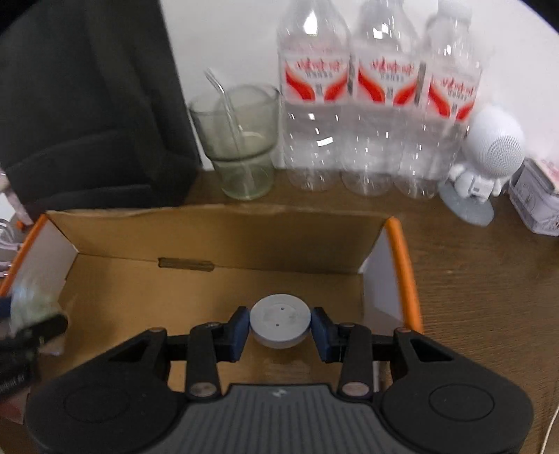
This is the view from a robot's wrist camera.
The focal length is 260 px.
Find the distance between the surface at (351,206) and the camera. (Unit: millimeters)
about 263 mm
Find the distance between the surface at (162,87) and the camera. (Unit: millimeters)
about 190 mm
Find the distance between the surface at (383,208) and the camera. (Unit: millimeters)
about 258 mm
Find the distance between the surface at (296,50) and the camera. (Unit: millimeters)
about 164 mm
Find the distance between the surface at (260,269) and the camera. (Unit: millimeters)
about 214 mm
